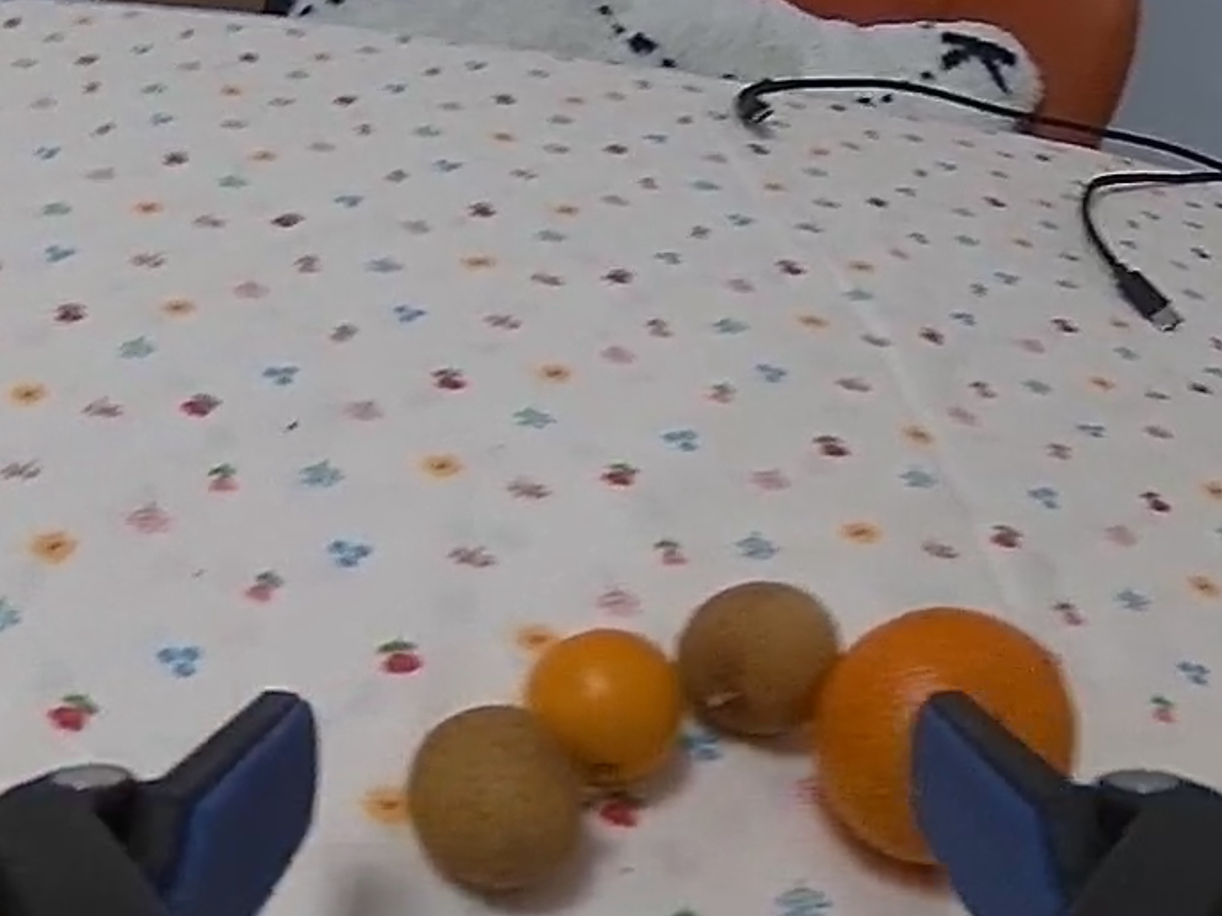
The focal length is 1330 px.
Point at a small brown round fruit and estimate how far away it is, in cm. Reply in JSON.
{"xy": [758, 646], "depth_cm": 21.1}
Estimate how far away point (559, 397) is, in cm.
29.5
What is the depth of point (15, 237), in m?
0.301
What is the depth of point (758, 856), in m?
0.200
